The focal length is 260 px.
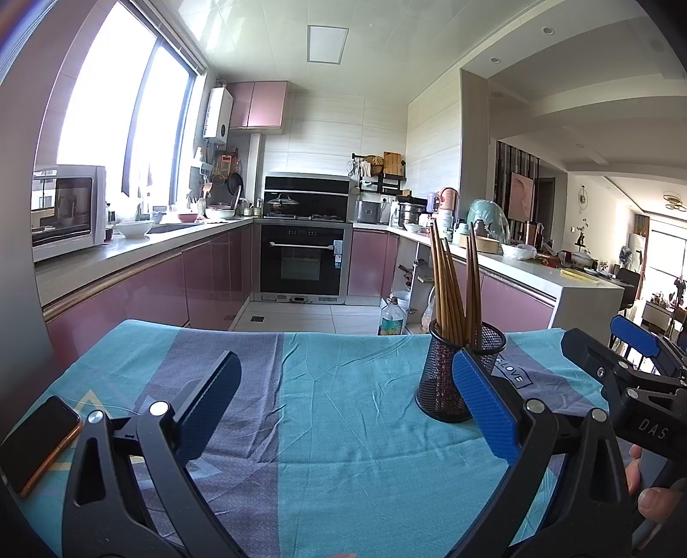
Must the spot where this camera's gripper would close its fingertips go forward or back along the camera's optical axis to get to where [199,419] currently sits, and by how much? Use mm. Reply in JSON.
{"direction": "back", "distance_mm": 64}

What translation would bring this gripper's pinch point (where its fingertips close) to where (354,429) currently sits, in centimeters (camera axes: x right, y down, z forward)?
(0.8, 11.8, 10.3)

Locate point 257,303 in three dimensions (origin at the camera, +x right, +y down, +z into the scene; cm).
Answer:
(-84.2, 25.0, 239.0)

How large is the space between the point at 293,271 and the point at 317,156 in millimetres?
1311

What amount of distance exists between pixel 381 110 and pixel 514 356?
3.04 meters

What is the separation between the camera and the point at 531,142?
2752 mm

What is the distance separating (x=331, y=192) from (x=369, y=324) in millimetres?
1423

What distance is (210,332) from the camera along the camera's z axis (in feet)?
1.19

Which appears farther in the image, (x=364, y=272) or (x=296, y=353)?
(x=364, y=272)

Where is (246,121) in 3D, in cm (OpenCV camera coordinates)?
(-102.4, -158.9, 221.5)

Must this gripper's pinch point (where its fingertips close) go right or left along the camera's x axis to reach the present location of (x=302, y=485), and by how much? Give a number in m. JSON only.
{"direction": "left", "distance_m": 0.036}

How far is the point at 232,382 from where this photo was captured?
92mm

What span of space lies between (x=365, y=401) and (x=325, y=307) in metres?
2.22

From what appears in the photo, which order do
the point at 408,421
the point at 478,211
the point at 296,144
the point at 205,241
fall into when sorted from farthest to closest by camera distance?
1. the point at 296,144
2. the point at 478,211
3. the point at 205,241
4. the point at 408,421

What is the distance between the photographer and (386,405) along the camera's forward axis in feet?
0.90

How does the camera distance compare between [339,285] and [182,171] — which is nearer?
[182,171]

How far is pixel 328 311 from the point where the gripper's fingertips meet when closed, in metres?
2.28

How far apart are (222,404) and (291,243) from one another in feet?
7.66

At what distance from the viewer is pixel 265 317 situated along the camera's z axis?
2123mm

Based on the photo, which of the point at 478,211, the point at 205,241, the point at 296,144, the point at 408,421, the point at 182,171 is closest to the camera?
the point at 408,421

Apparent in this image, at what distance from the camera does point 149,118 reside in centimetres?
122.0

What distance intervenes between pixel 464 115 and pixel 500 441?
7.030 feet

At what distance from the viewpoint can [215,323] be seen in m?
1.38

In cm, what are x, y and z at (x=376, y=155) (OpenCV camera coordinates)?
(33.9, -137.7, 275.2)

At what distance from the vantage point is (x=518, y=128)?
2285 millimetres

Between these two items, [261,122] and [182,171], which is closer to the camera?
[182,171]

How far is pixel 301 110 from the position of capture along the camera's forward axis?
250.1 cm
